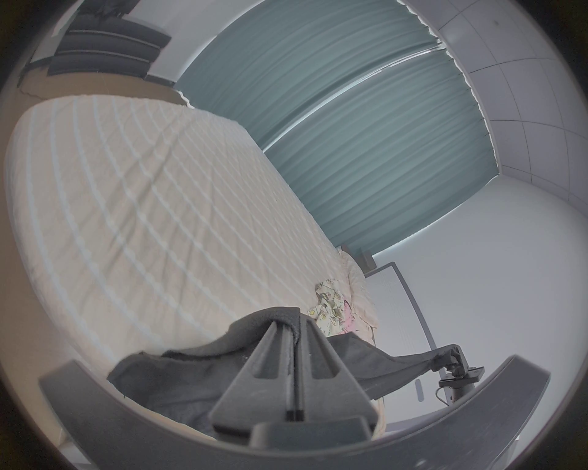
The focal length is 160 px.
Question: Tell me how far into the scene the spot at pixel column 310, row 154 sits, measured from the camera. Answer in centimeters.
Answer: 151.8 centimeters

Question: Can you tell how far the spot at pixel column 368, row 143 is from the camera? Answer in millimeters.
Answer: 1367 millimeters

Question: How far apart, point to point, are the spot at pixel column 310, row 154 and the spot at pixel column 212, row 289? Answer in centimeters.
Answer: 155.4 centimeters

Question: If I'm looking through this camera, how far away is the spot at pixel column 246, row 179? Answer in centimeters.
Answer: 76.7 centimeters

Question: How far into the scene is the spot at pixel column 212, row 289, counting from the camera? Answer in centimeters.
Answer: 34.8 centimeters

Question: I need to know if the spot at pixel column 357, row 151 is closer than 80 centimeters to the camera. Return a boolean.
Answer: False

